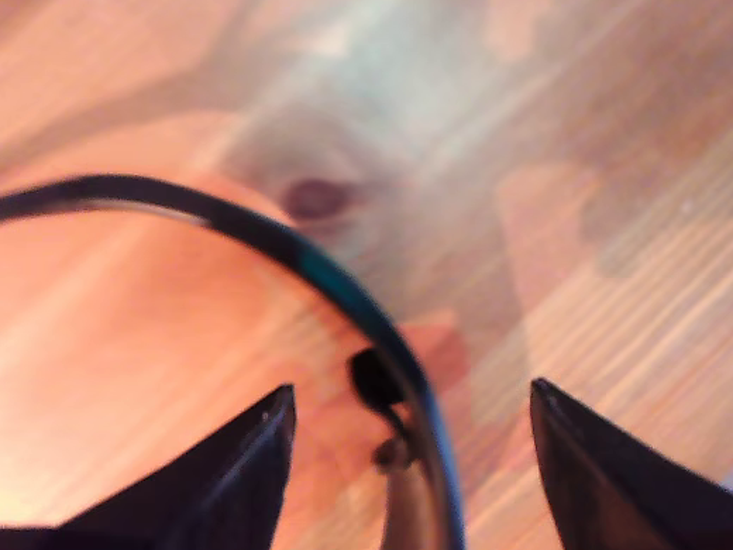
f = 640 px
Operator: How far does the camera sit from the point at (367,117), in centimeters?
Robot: 16.3 cm
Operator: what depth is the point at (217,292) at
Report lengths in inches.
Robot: 6.6 in
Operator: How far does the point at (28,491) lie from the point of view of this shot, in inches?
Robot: 6.8 in
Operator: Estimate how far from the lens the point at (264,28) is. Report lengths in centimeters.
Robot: 15.6 cm
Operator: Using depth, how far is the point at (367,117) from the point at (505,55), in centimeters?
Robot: 4.0 cm
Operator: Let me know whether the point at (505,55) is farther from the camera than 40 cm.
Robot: no
